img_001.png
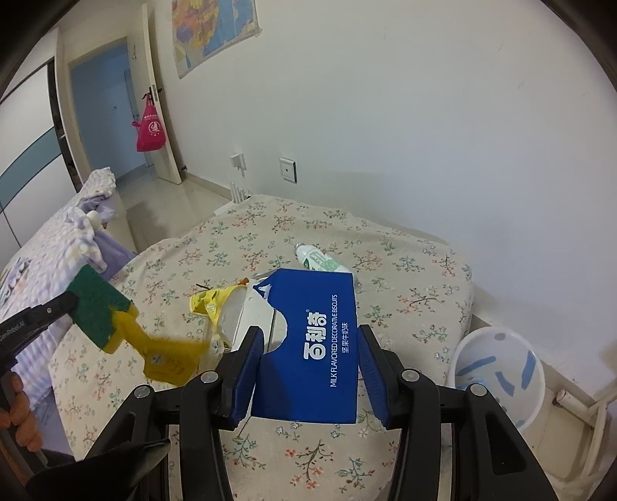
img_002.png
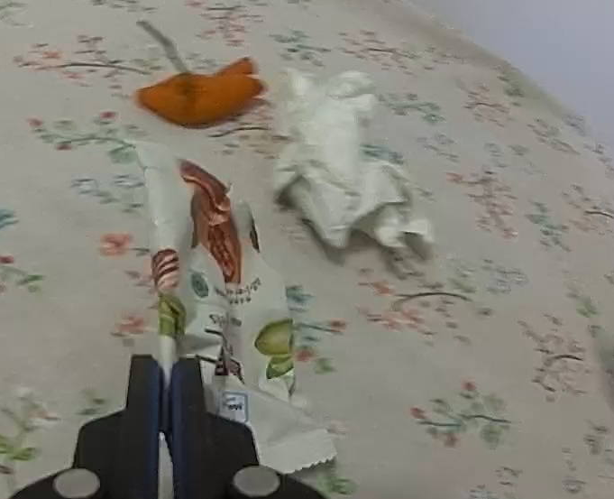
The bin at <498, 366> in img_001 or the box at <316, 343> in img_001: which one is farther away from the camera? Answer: bin
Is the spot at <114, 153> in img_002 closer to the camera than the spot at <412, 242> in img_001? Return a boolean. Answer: True
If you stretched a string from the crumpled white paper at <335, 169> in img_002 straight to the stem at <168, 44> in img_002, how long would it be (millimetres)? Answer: 142
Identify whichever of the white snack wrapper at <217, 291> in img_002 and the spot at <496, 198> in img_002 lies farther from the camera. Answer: spot at <496, 198> in img_002
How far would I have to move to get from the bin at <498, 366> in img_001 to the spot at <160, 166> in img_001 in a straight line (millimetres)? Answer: 2791
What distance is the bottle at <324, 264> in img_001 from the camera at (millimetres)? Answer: 372
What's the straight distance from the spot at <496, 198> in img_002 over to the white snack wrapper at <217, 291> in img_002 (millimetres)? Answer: 233
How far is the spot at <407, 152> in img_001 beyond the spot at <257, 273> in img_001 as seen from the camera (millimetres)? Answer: 75
